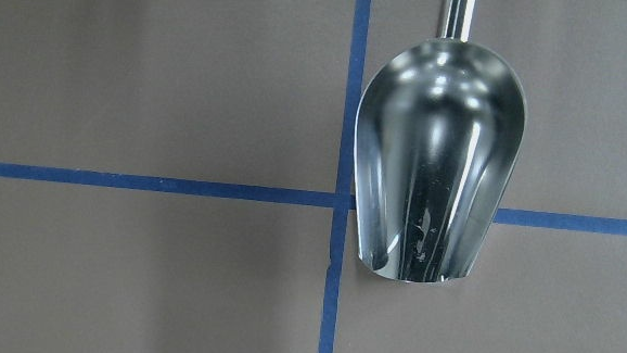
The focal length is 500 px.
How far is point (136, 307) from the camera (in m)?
0.358
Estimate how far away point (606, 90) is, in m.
0.320
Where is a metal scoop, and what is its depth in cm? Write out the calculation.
Location: (437, 165)
Endpoints: (355, 136), (522, 136)
Size in pixels = 522 - 355 = 167 px
Physical size: about 9.6 cm
Distance from the camera = focal length * physical size / size in pixels = 500 * 9.6 / 167 = 28.7 cm
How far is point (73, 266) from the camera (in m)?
0.361
